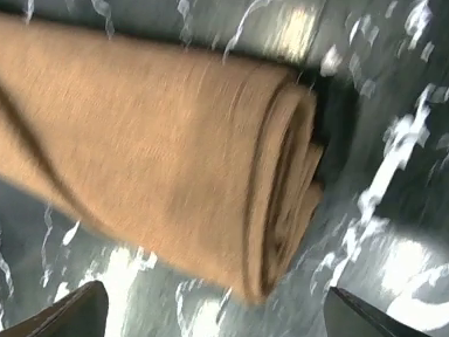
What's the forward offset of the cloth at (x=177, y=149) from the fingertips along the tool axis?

About 2.0 in along the axis.

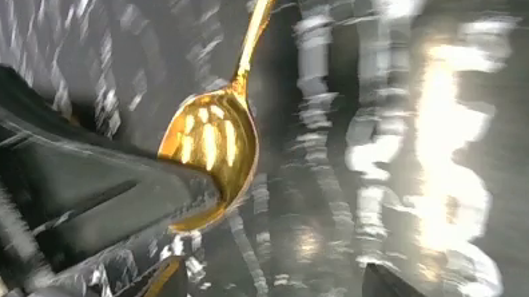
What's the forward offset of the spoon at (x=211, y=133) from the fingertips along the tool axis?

About 3.3 in along the axis.

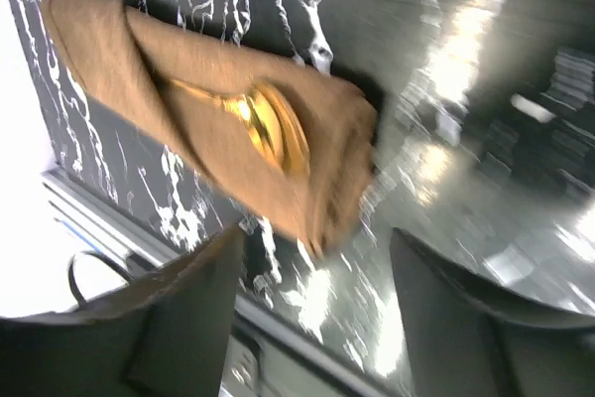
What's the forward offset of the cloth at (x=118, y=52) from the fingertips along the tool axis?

About 5.6 in along the axis.

